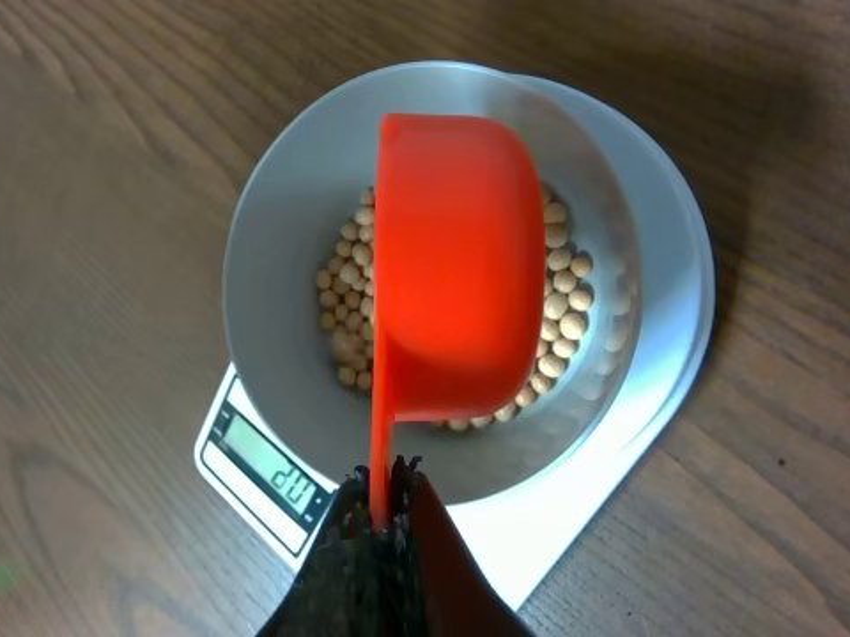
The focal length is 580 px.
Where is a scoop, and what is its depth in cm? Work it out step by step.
Position in the image: (457, 229)
Edges: (376, 320), (539, 323)
Span in pixels = sqrt((539 - 376)^2 + (323 - 320)^2) = 163 px
Real span: about 2.8 cm
Depth = focal length * real span / span in pixels = 580 * 2.8 / 163 = 10.0 cm
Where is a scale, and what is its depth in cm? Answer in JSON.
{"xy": [517, 531], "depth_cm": 20.1}
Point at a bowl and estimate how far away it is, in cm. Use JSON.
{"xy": [312, 174], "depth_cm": 18.4}
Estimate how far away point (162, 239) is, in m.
0.307
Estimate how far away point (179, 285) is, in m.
0.301
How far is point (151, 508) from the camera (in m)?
0.311
